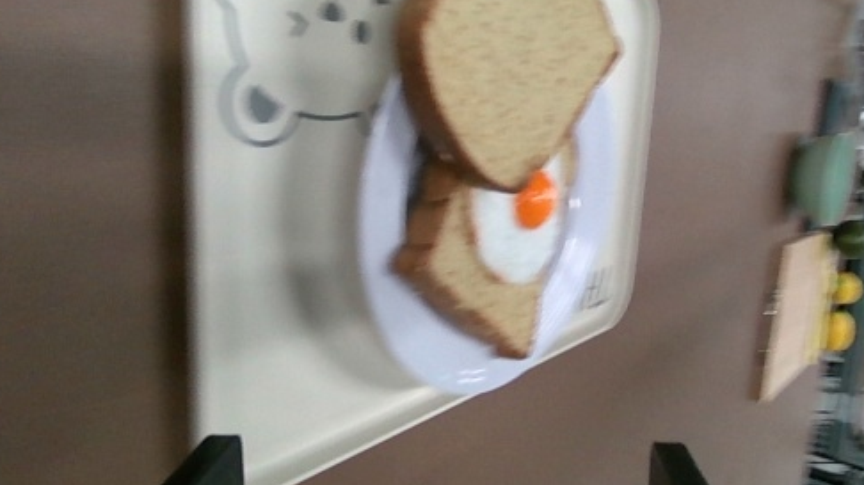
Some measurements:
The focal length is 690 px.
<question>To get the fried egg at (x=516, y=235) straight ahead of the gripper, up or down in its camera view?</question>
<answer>up</answer>
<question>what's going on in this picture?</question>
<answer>a plate with bread slices and a fried egg sits on a cream tray with a bear face, on a brown surface with some blurry kitchen stuff off to the right.</answer>
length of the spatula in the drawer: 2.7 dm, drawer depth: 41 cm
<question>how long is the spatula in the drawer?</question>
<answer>2.7 dm</answer>
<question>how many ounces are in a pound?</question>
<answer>16 ounces</answer>
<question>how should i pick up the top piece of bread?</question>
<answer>gently by the crust, without squeezing</answer>
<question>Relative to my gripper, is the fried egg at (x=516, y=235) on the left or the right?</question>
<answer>right</answer>
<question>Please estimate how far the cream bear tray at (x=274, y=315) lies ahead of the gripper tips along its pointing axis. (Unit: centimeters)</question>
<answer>14.3 centimeters</answer>
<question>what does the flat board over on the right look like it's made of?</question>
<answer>it looks like light wood.</answer>
